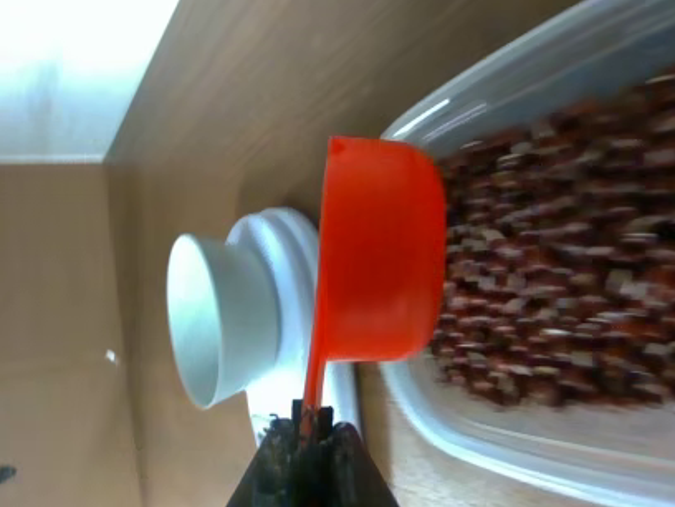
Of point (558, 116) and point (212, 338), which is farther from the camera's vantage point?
point (212, 338)

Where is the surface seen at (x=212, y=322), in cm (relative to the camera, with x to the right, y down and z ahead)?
(-10.0, 5.5, 42.5)

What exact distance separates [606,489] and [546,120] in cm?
10.4

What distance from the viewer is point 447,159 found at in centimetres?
19.3

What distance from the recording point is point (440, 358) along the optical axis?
197mm

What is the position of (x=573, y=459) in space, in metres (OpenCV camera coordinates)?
(0.062, 0.054, 0.142)

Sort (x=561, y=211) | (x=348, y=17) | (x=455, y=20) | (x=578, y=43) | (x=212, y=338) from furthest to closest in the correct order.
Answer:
(x=212, y=338), (x=348, y=17), (x=455, y=20), (x=561, y=211), (x=578, y=43)

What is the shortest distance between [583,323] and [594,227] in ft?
0.093

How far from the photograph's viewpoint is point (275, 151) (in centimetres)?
43.5

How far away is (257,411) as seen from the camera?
45.2cm

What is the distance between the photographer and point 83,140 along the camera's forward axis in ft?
3.349

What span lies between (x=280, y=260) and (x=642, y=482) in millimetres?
257

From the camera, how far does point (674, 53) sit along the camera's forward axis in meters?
0.133

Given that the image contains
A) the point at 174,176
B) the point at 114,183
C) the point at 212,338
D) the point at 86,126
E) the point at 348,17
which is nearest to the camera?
the point at 348,17

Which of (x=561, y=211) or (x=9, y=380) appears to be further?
(x=9, y=380)

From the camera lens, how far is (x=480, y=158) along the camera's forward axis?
182 millimetres

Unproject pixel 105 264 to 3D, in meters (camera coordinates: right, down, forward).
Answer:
(-0.489, 0.023, 1.114)

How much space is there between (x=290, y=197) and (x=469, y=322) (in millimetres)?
253

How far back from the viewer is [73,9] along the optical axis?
1.996 ft

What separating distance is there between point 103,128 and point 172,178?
1.209ft

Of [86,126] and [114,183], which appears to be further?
[114,183]

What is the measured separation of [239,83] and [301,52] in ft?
0.395

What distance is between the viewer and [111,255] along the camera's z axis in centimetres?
112.2
